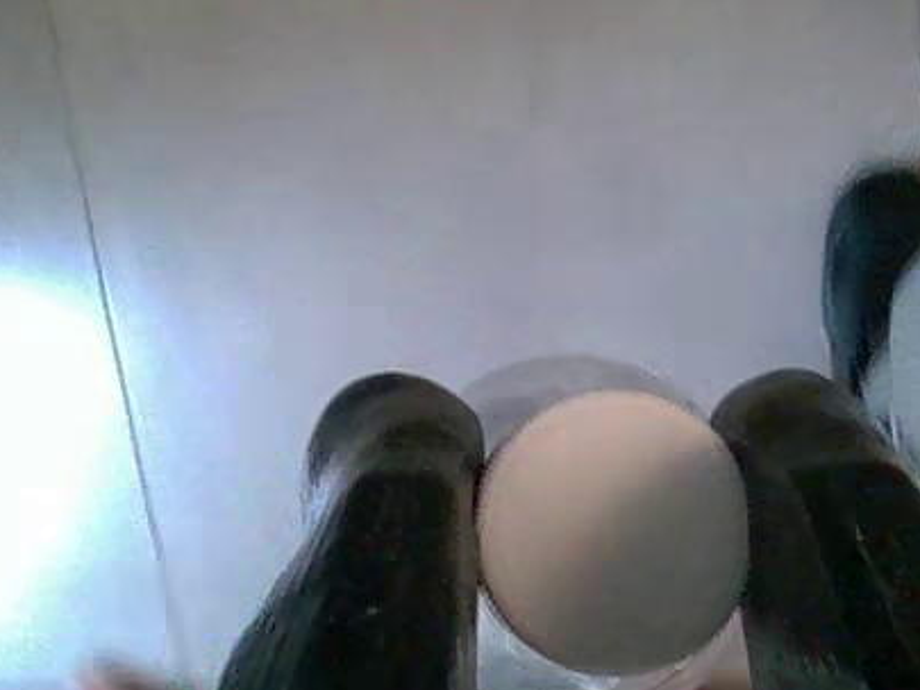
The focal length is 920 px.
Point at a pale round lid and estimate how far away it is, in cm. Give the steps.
Pixel: (612, 502)
Opposite edges: (613, 391), (613, 672)
Apparent size = 672 − 391 = 281 px
Physical size ≈ 2.6 cm
Distance = focal length × physical size ÷ apparent size = 920 × 2.6 ÷ 281 = 8.5 cm
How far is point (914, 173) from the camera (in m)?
0.572
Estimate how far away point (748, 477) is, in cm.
8.9
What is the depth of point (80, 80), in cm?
69.9
